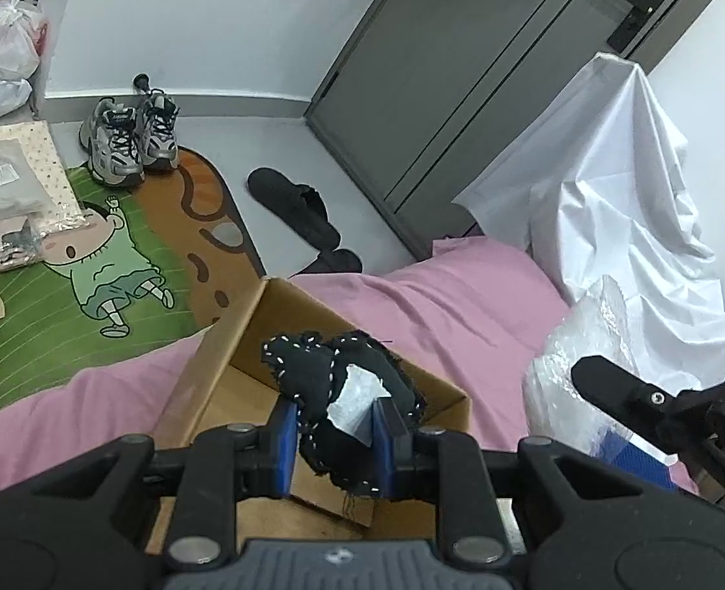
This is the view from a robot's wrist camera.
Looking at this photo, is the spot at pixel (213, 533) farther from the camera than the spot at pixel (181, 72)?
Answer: Nope.
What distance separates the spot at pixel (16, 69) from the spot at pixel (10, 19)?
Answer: The distance is about 4.6in.
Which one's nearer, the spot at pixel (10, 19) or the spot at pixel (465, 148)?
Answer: The spot at pixel (10, 19).
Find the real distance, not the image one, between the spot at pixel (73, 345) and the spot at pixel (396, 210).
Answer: 37.7in
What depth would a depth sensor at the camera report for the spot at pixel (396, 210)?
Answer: Approximately 54.1in.
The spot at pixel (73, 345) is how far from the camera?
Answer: 25.8in from the camera.
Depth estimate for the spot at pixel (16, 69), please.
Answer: Around 29.4in.
